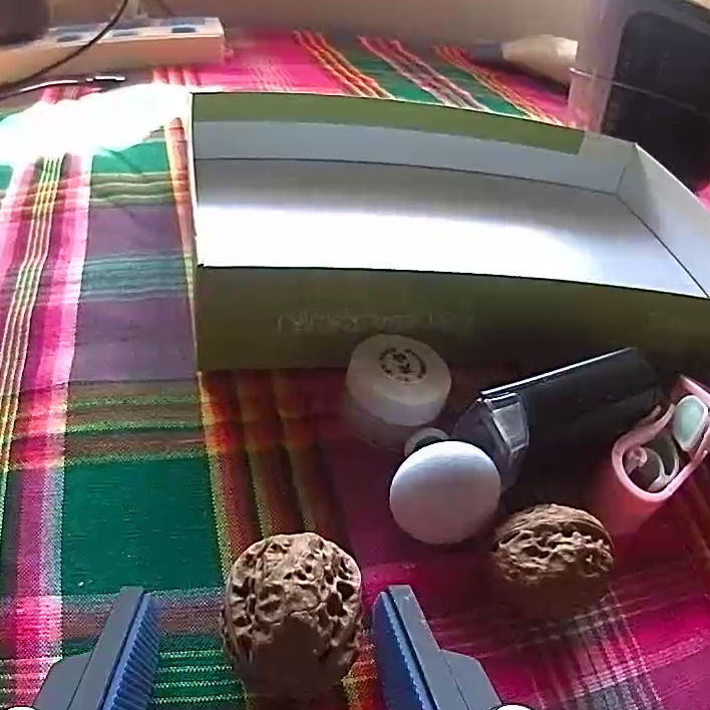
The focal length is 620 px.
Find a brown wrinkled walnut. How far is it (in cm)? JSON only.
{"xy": [290, 626], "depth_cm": 10.0}
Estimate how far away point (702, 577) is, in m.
0.139
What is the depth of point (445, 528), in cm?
13.3
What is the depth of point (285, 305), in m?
0.158
